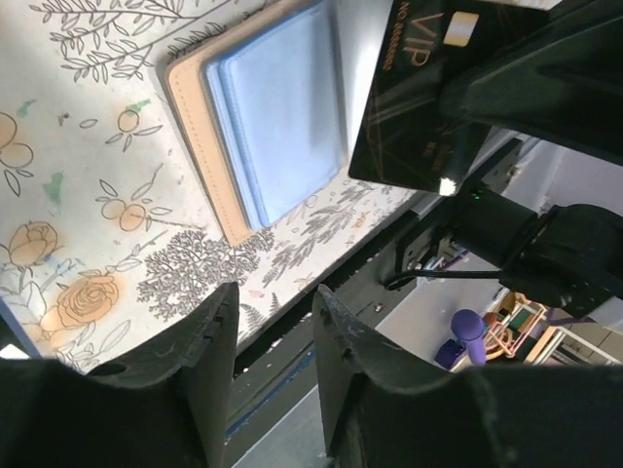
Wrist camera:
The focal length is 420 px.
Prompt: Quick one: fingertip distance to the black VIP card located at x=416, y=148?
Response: The black VIP card located at x=416, y=148 lies roughly 3.7 inches from the fingertips.

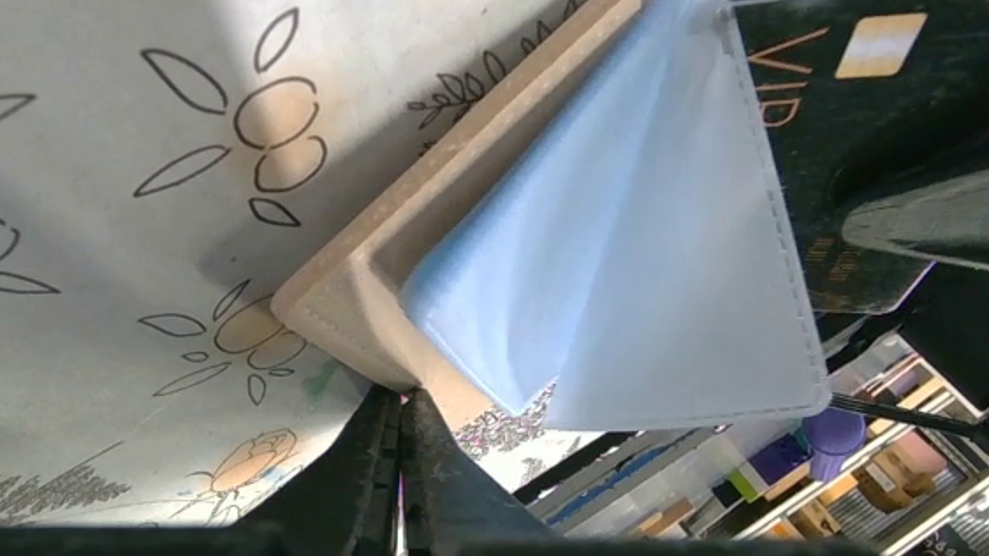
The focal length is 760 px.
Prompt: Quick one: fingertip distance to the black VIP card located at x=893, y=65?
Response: The black VIP card located at x=893, y=65 lies roughly 3.9 inches from the fingertips.

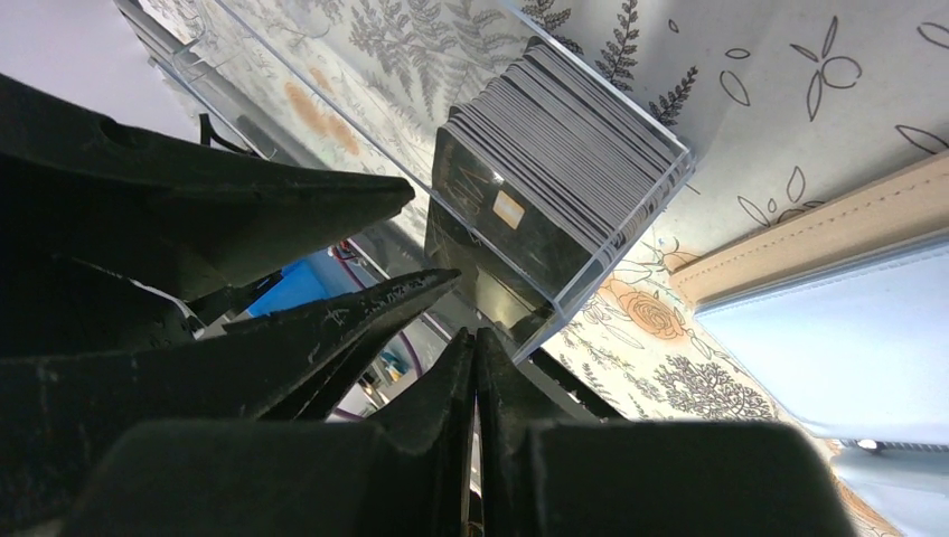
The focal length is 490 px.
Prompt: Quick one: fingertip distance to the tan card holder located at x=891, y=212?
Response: The tan card holder located at x=891, y=212 lies roughly 4.1 inches from the fingertips.

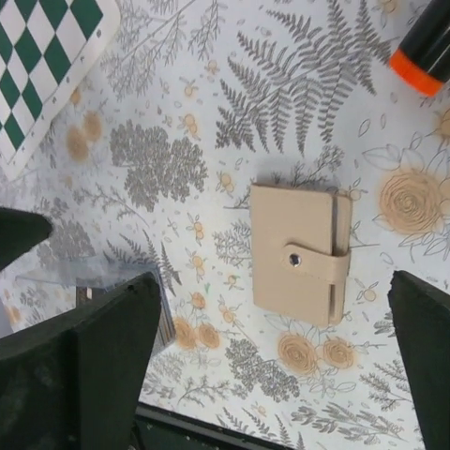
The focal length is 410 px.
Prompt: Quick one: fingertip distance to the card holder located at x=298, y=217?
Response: The card holder located at x=298, y=217 lies roughly 5.8 inches from the fingertips.

